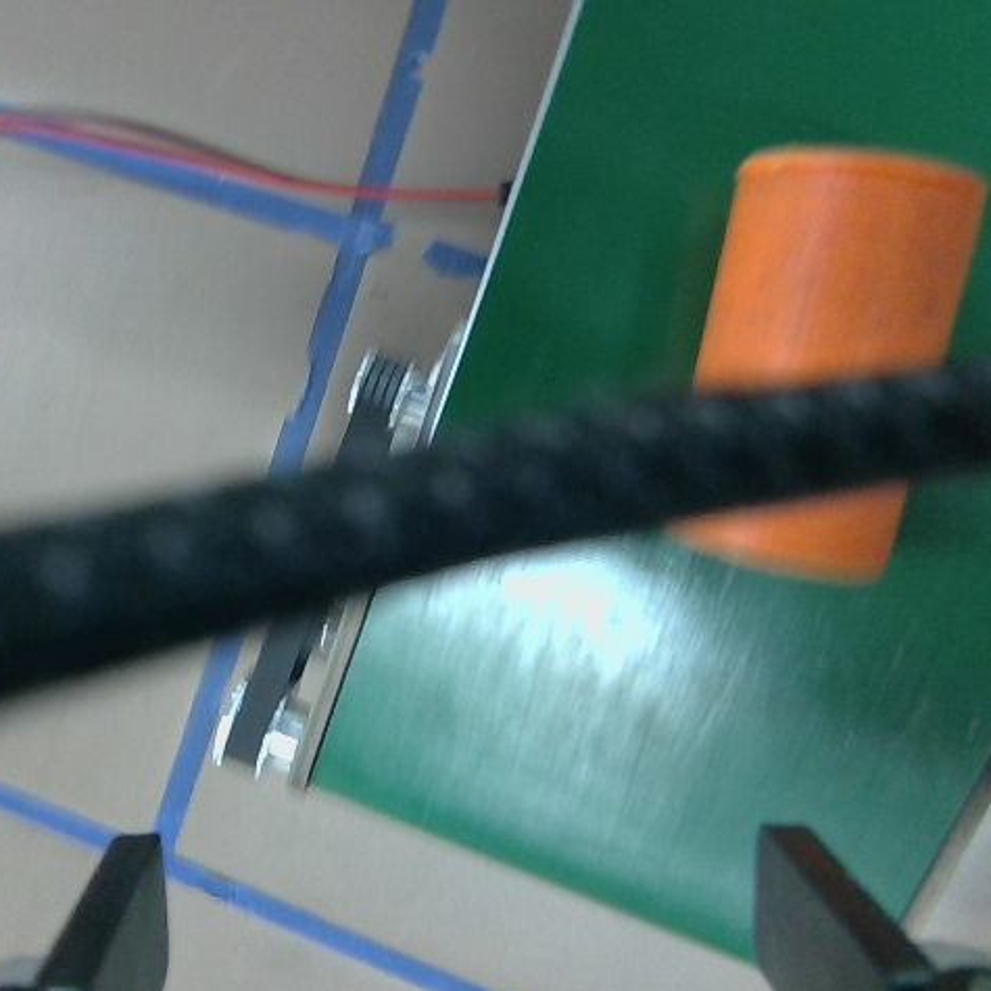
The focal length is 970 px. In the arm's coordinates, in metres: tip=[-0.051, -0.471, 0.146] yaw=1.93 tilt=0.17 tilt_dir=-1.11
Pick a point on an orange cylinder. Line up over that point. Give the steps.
Orange cylinder: pixel (846, 255)
Spot straight below the gripper: (488, 683)
Gap right in the image: about 0.075 m
Gap up in the image: about 0.101 m
Image right, in the arm's axes = (cos(yaw), sin(yaw)) = (cos(1.93), sin(1.93)) = (-0.352, 0.936)
Image up, in the arm's axes = (-sin(yaw), cos(yaw)) = (-0.936, -0.352)
Move = gap right * image right + gap up * image up = 0.075 * (-0.352, 0.936) + 0.101 * (-0.936, -0.352) = (-0.121, 0.035) m
Target = tip + move = (-0.051, -0.471) + (-0.121, 0.035) = (-0.172, -0.436) m
Distance to move = sqrt((-0.121)^2 + 0.035^2) = 0.126 m
Lined up to begin with (within 0.02 m)? 0.126 >= 0.02, so no
